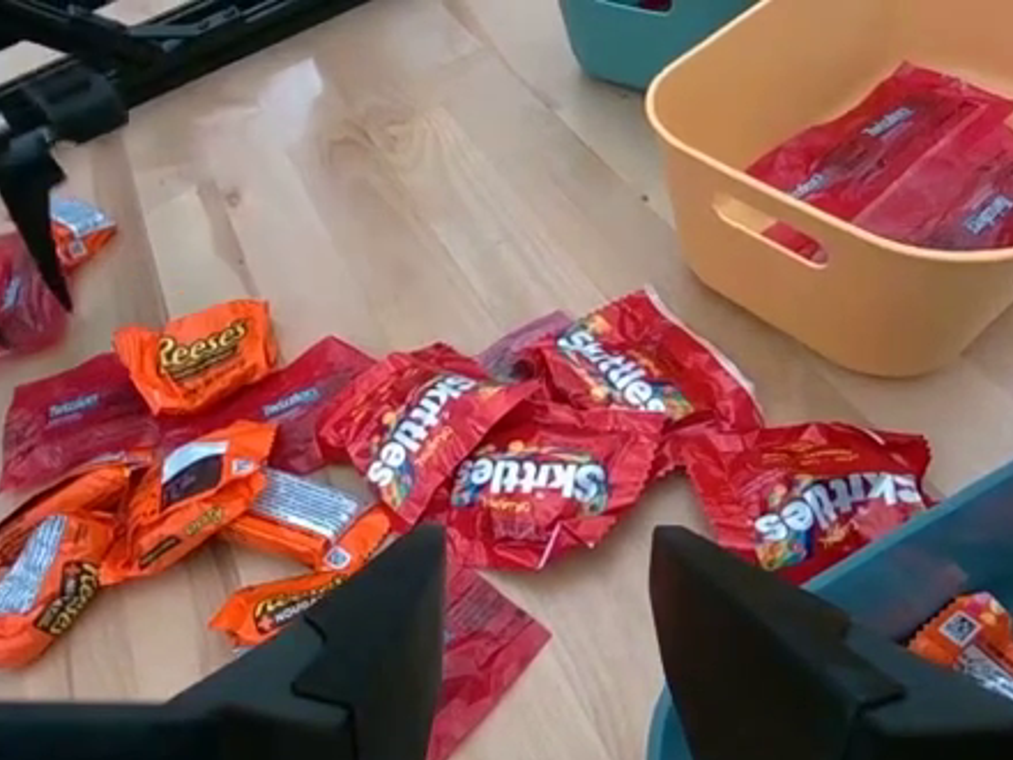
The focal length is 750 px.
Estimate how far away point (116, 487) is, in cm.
30.4
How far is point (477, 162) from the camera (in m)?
0.41
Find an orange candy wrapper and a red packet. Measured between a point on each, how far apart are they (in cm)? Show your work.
Orange candy wrapper: at (194, 360), depth ~ 33.9 cm
Red packet: at (77, 418), depth ~ 34.5 cm
Offset in the image plane ~ 6.3 cm
Depth offset = 34.5 - 33.9 = 0.6 cm
Straight-line distance = sqrt(offset in the image plane**2 + depth offset**2) = sqrt(6.3**2 + 0.6**2) = 6.3 cm
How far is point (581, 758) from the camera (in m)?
0.23
